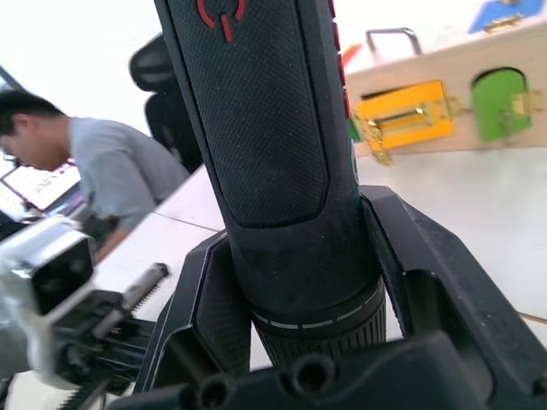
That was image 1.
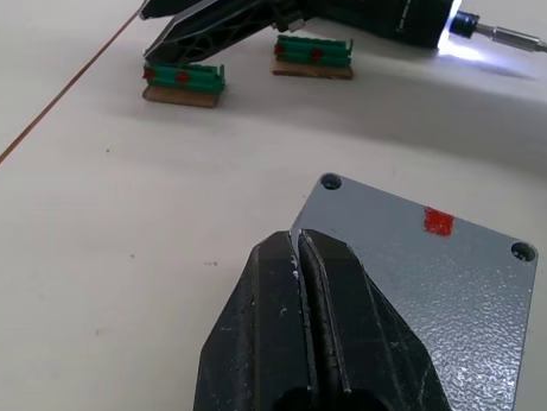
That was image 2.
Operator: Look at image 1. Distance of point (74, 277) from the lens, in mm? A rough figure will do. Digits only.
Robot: 190
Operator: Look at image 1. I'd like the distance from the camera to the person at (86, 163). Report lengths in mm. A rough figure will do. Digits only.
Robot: 958
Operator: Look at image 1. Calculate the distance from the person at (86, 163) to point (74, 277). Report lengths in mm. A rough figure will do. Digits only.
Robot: 890
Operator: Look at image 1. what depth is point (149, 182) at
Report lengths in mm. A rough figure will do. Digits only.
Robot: 1033
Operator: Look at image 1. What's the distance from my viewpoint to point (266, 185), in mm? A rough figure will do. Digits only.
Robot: 67
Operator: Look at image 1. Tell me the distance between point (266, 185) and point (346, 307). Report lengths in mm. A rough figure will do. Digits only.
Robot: 34
